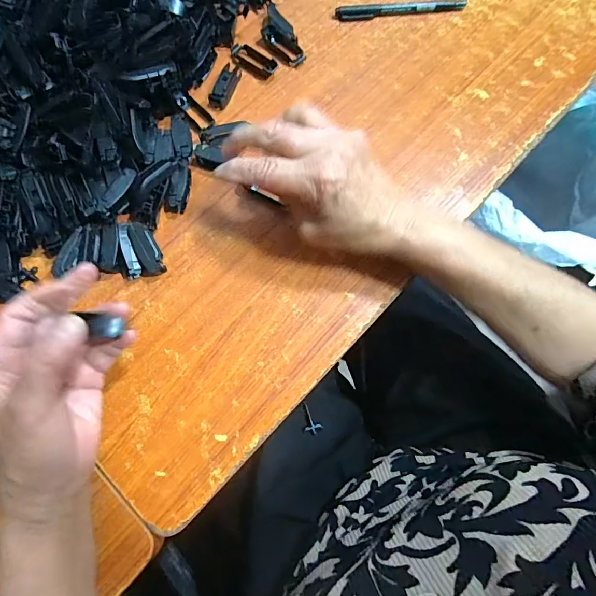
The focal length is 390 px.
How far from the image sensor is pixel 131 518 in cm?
29.7

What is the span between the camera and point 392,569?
24.8cm

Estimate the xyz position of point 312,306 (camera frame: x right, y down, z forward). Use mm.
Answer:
(11, 7, 342)

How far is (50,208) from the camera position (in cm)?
32.9

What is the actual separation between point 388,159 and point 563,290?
7.21 inches

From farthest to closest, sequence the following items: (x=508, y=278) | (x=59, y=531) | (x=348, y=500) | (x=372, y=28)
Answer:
(x=372, y=28), (x=348, y=500), (x=508, y=278), (x=59, y=531)

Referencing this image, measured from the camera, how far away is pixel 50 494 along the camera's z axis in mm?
241

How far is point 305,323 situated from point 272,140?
149 millimetres

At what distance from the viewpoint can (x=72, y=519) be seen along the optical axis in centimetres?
25.4

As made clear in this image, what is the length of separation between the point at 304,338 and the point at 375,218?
0.115 metres

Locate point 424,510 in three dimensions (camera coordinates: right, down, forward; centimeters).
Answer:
(8.3, 14.2, 27.3)

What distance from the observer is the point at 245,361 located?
1.076ft

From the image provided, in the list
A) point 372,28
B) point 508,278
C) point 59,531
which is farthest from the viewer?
point 372,28

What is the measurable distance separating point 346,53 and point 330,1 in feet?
0.247

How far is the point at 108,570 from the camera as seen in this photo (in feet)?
0.946

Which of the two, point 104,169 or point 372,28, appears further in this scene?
point 372,28

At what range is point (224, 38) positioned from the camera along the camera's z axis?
404 millimetres

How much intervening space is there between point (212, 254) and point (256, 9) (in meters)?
0.287

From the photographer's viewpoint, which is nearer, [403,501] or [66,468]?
[66,468]

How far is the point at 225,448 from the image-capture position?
0.310m

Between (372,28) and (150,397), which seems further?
(372,28)

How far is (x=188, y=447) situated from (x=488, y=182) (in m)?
0.352

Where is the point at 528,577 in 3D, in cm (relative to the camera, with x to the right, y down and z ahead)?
(11.1, 13.5, 20.2)
